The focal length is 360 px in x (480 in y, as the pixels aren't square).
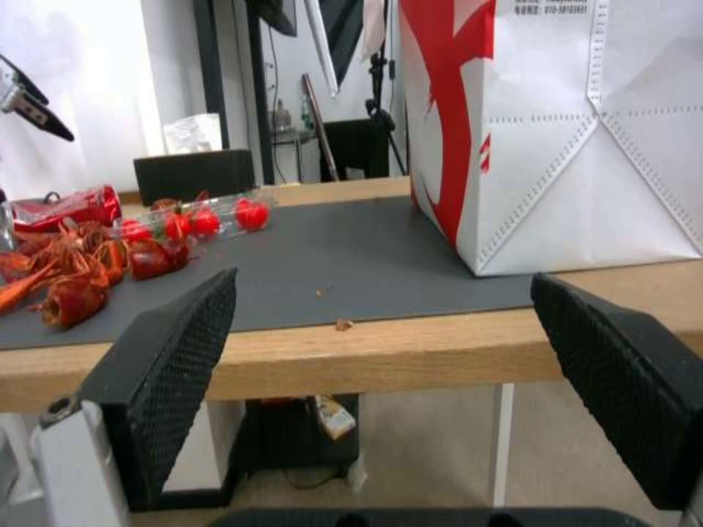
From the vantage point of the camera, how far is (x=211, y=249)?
0.438m

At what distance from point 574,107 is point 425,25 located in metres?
0.141

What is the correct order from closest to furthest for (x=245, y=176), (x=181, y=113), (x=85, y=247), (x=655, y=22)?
(x=655, y=22) < (x=85, y=247) < (x=245, y=176) < (x=181, y=113)

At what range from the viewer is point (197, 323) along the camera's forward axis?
0.091 m

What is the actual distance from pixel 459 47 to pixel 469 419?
131.0 centimetres

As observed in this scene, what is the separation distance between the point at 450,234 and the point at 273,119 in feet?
6.004

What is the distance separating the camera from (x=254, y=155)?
141.7 cm

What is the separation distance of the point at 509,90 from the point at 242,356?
0.238m

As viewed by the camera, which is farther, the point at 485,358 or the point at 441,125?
the point at 441,125

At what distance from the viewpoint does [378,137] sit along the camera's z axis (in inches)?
92.34

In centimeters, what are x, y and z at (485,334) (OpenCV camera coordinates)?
(8.4, 3.3, 22.4)

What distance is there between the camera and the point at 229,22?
1.109 m

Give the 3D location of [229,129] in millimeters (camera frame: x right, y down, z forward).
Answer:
(-387, -322, 1110)

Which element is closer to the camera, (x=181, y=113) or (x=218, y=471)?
(x=181, y=113)

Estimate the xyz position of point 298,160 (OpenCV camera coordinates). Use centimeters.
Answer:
(-29.6, -42.8, 192.5)

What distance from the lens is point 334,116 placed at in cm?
289.9

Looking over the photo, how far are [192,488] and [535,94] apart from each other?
125.0 centimetres

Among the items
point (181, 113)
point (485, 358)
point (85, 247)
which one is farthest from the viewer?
point (181, 113)

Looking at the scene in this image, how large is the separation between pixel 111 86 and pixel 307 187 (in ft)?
1.550

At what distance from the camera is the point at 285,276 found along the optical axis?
1.115 feet

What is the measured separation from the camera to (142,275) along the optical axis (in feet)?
1.189

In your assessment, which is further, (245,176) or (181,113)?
(181,113)

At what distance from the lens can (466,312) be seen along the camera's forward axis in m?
0.250
